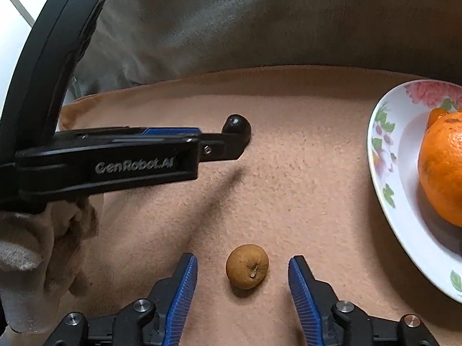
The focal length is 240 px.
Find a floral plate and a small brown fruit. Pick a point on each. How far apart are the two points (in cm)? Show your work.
Floral plate: pixel (394, 196), depth: about 11.7 cm
Small brown fruit: pixel (247, 271), depth: about 13.1 cm
Difference across the image: about 9.5 cm
Depth difference = 13.1 - 11.7 = 1.4 cm
Total distance = sqrt(difference across the image^2 + depth difference^2) = sqrt(9.5^2 + 1.4^2) = 9.6 cm
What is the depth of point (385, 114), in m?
0.138
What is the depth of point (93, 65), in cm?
27.7
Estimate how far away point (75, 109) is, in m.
0.314
